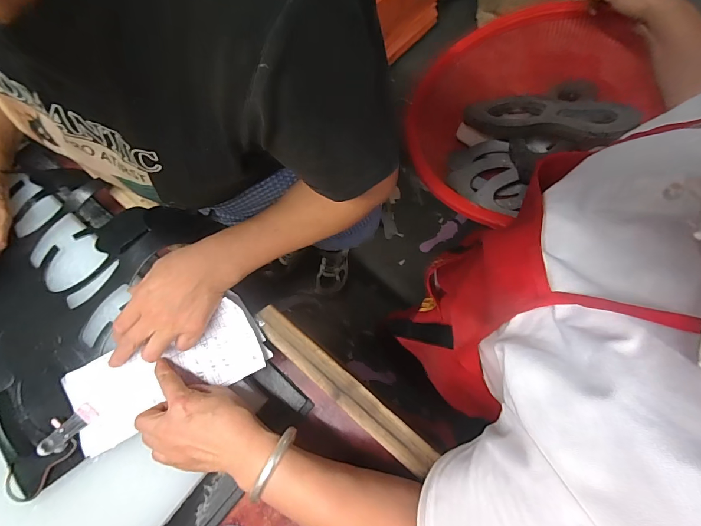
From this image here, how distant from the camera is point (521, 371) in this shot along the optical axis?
21.0cm

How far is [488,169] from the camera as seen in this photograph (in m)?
0.588

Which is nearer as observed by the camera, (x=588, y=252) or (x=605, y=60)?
(x=588, y=252)

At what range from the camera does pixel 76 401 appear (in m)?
0.379

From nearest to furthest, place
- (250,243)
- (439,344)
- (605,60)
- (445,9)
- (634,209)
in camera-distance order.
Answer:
(634,209), (250,243), (439,344), (605,60), (445,9)

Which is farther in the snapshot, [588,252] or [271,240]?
[271,240]

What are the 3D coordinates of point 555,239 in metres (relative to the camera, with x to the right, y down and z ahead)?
(0.154, -0.018, 0.266)

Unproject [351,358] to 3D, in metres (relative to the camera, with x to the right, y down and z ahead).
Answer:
(0.005, 0.338, 1.248)

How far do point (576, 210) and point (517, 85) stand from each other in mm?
471

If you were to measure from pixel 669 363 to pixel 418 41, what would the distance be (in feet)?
5.799

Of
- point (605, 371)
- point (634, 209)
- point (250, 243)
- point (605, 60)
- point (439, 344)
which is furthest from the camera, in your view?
point (605, 60)

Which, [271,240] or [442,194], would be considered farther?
[442,194]

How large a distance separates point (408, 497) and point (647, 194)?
305 millimetres

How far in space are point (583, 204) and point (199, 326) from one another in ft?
1.213

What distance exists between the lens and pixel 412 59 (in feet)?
5.319

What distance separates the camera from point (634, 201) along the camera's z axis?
238mm

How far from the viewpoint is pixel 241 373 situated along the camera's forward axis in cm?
38.6

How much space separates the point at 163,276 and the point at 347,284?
0.956 metres

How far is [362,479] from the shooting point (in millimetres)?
328

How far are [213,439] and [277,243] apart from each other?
0.198 meters

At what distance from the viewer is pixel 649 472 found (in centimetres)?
13.8

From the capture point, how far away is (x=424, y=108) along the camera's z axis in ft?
2.098

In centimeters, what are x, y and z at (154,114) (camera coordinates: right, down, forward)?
(-13.5, -10.3, 24.5)
